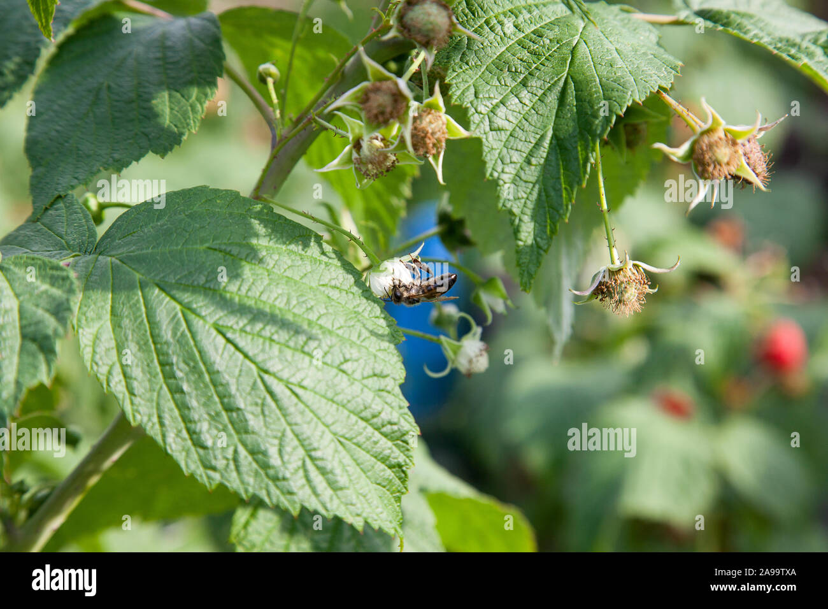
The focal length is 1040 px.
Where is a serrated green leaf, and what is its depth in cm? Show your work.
Position in the image: (251, 354)
Opposite edges: (112, 227), (402, 493)
Apparent size = √((402 − 112)² + (493 − 227)²) = 394 px
True size ≈ 7.5 cm
Distance from the camera = focal length × true size ÷ apparent size = 1040 × 7.5 ÷ 394 = 19.8 cm
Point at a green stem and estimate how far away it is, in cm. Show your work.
Position in the image: (306, 118)
Opposite edges: (251, 197), (388, 21)
Apparent size = √((388 − 251)² + (197 − 21)²) = 223 px
True size ≈ 4.8 cm
Distance from the camera = focal length × true size ÷ apparent size = 1040 × 4.8 ÷ 223 = 22.4 cm
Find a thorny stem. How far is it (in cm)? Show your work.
Position in the image: (604, 207)
Opposite edges: (595, 143), (613, 264)
Apparent size = √((613 − 595)² + (264 − 143)²) = 122 px
True size ≈ 2.5 cm
Distance from the camera = focal length × true size ÷ apparent size = 1040 × 2.5 ÷ 122 = 21.3 cm
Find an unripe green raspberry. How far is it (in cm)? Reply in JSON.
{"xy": [716, 155], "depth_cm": 20.3}
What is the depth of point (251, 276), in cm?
20.3
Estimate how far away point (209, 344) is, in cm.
19.8
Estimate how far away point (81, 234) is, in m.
0.215
